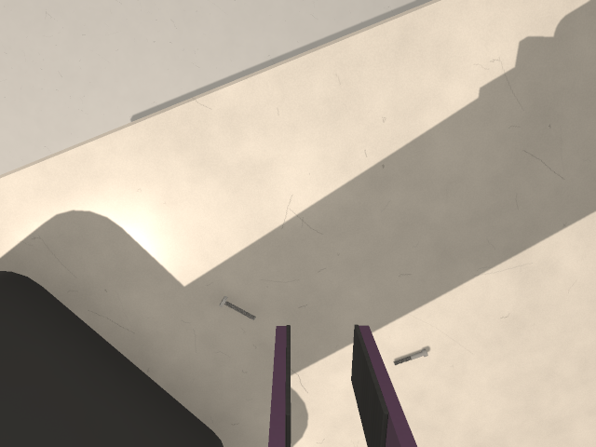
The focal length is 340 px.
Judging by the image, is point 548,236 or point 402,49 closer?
point 402,49

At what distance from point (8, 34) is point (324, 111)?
1.276m

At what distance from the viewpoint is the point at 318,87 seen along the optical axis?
0.189 metres

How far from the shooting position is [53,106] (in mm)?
1049

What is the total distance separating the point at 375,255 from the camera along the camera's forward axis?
0.214m

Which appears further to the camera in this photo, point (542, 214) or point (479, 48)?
point (542, 214)

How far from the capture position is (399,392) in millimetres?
240

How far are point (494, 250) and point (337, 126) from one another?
0.415ft

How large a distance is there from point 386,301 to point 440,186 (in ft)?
0.261

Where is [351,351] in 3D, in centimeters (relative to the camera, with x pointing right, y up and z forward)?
(3.6, -8.7, 23.1)

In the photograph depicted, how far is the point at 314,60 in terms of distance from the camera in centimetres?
18.5

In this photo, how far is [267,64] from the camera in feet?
3.387

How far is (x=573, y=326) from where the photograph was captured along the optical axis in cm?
22.9

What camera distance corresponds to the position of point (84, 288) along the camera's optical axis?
21.5cm

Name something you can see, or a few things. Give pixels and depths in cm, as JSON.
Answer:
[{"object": "bolt", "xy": [236, 308], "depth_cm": 21.6}]

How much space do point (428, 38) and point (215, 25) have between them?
3.284 feet

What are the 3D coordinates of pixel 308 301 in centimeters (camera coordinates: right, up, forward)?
(0.7, -5.0, 22.1)
